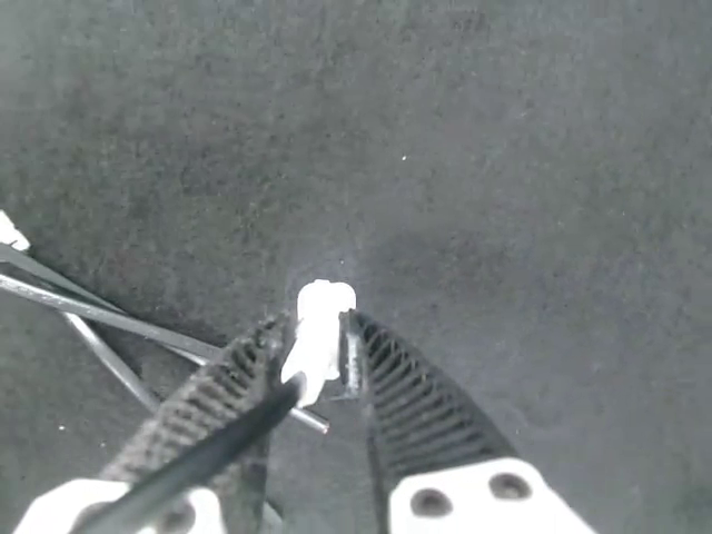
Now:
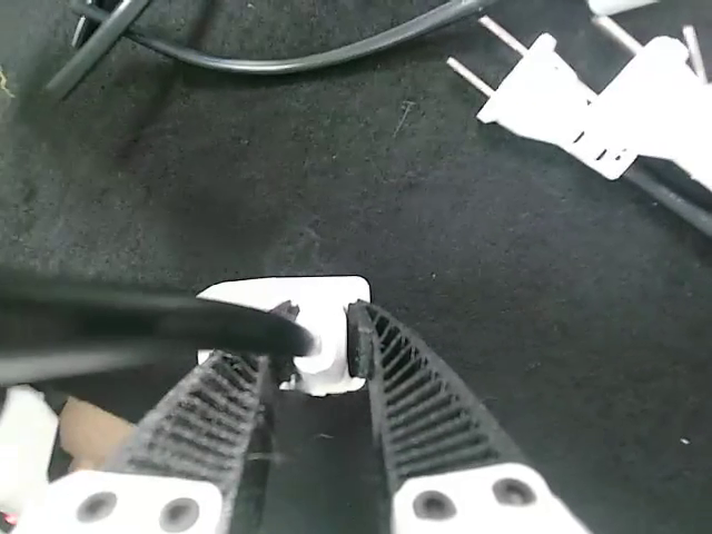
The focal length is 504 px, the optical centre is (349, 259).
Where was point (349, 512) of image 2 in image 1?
out of view
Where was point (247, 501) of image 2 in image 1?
on the gripper
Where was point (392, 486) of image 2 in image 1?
on the gripper
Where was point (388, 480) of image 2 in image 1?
on the gripper
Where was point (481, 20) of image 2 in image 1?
out of view
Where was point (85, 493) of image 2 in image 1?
on the gripper
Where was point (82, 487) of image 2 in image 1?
on the gripper
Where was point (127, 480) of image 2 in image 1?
on the gripper
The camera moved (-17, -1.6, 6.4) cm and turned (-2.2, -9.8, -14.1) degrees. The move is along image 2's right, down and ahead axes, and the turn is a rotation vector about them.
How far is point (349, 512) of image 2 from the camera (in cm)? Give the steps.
Same point in image 1: out of view, so can't triangulate
Depth by eye ≈ 15.2 cm
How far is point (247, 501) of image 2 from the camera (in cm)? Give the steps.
Same point in image 1: it moves with the camera, so can't triangulate
Depth by eye ≈ 8.5 cm
